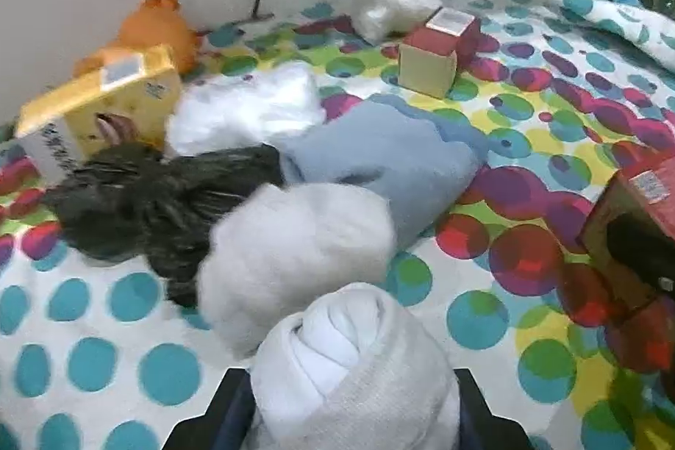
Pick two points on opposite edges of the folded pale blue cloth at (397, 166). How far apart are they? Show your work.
Physical size ~ 6.1 cm
Opposite edges: (326, 123), (454, 201)
Size in pixels = sqrt((454 - 326)**2 + (201 - 123)**2) = 150 px
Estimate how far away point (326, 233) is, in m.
0.12
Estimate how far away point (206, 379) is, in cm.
15.7
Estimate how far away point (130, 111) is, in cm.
19.0
